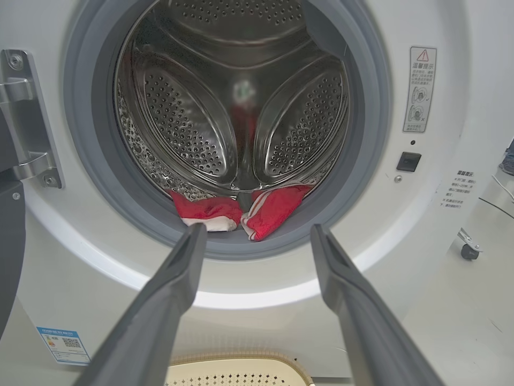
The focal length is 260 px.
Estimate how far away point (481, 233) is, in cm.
110.5
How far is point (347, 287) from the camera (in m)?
0.07
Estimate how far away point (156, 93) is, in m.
0.55
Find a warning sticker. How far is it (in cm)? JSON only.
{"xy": [423, 55], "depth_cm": 22.9}
